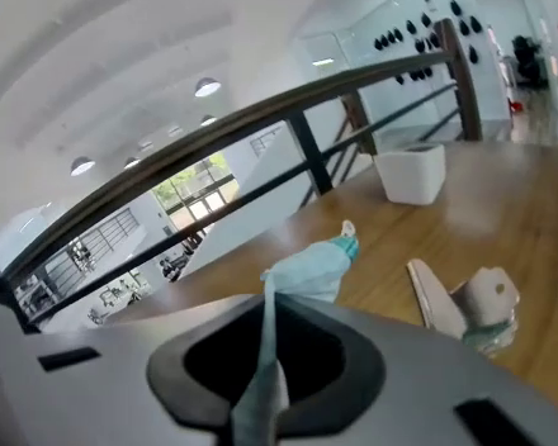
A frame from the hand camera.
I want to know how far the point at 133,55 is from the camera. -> Approx. 2.22 meters
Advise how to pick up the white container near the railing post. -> Grip its sides and keep it upright.
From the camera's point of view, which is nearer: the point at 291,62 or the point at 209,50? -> The point at 291,62
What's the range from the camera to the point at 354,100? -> Approx. 2.05 meters
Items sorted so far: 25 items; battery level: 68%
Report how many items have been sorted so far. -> 25 items have been sorted so far.
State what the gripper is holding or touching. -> A limp, pale bluish cloth-like item.
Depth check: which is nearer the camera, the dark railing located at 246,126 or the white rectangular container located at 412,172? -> The white rectangular container
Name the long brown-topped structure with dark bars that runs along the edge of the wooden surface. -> A railing.
